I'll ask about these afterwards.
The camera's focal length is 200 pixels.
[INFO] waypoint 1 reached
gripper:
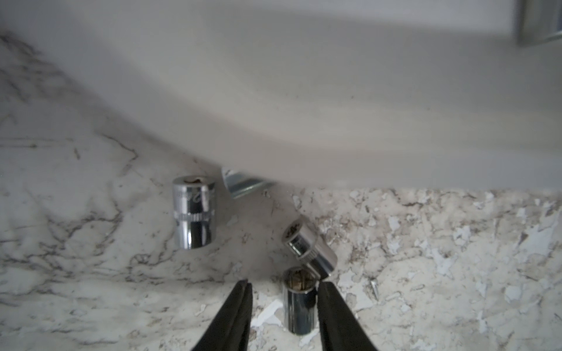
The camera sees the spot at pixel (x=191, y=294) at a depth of 10.4 centimeters.
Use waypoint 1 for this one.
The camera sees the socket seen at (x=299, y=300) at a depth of 9.4 centimeters.
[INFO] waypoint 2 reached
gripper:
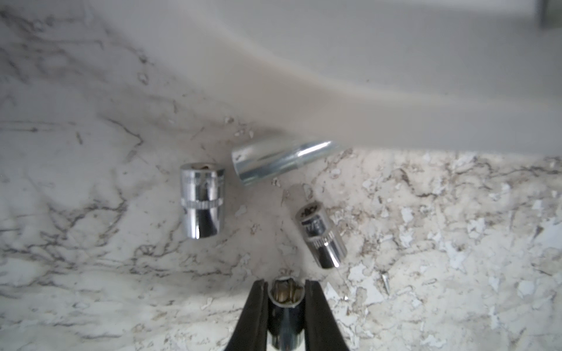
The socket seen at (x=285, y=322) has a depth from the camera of 7.6 centimeters.
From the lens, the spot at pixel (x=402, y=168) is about 9.8 centimeters away.
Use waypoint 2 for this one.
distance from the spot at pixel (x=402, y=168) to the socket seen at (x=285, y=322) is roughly 8.5 centimeters
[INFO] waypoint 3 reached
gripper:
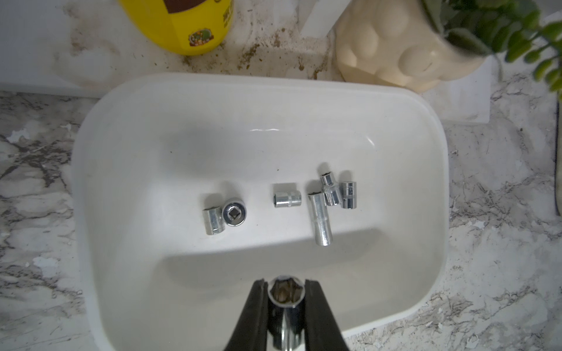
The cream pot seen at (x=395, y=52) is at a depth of 13.3 centimeters.
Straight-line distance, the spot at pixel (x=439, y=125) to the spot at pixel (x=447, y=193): 5.2 centimeters.
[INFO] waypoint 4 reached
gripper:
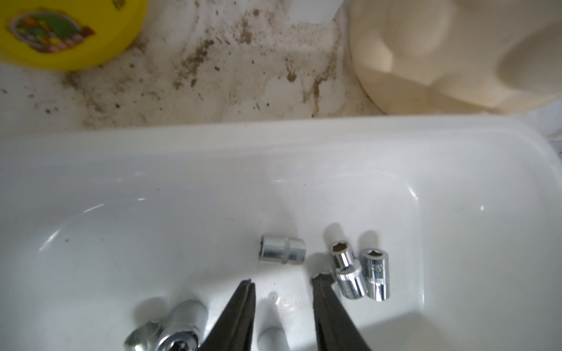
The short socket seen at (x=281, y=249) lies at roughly 11.6 centimeters from the camera.
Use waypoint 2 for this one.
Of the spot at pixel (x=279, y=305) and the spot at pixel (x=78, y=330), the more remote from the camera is the spot at pixel (x=78, y=330).
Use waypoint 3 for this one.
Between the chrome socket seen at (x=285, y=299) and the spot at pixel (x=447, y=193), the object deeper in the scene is the spot at pixel (x=447, y=193).
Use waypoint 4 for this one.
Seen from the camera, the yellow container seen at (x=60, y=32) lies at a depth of 5.8 centimeters.
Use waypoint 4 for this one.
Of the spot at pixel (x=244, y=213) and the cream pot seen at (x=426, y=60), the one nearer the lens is the cream pot seen at (x=426, y=60).
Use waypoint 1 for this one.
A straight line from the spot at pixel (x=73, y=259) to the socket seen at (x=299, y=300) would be 10.8 centimeters long.
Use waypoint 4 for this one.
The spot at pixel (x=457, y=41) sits 6.4 centimeters from the camera.
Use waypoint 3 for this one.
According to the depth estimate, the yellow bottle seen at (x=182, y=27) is 11.6 centimeters from the camera.
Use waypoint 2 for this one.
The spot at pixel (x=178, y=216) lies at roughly 9.0 centimeters from the camera.
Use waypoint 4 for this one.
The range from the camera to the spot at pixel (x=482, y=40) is 6.0 centimeters.
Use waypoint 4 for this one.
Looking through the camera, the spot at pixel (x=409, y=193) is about 13.3 centimeters away.
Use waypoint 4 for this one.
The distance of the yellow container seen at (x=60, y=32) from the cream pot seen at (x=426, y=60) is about 12.0 centimeters.
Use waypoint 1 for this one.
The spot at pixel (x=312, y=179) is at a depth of 9.7 centimeters.
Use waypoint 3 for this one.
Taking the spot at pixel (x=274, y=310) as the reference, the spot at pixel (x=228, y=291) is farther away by 9.8 centimeters.
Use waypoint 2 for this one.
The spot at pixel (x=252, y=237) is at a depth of 9.7 centimeters.
